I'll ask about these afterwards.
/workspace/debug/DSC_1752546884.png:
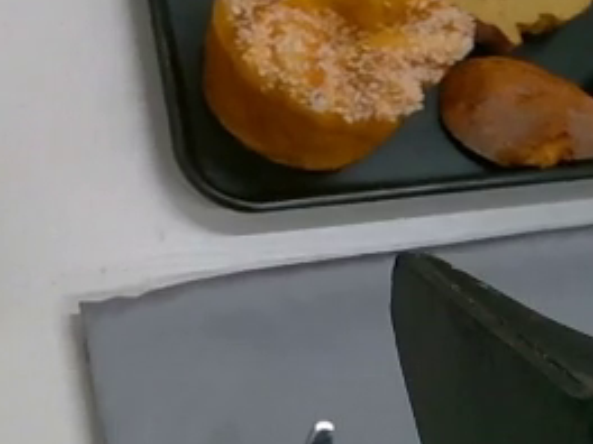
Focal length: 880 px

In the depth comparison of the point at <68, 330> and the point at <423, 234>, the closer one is the point at <68, 330>.
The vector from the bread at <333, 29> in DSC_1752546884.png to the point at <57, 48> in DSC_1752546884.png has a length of 14.4 cm.
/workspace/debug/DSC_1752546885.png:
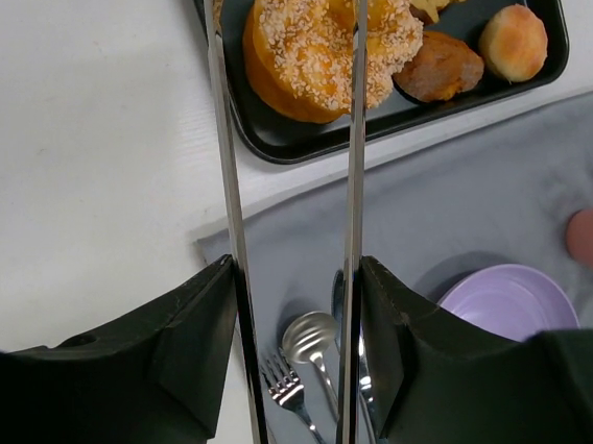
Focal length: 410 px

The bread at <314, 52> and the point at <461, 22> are 20.7 cm apart.
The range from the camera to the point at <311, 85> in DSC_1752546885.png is 25.4 cm.
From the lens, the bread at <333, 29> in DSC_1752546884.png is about 39.4 cm away.
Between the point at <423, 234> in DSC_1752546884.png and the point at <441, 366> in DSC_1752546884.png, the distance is 32.7 cm.
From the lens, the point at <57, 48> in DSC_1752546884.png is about 43.5 cm away.
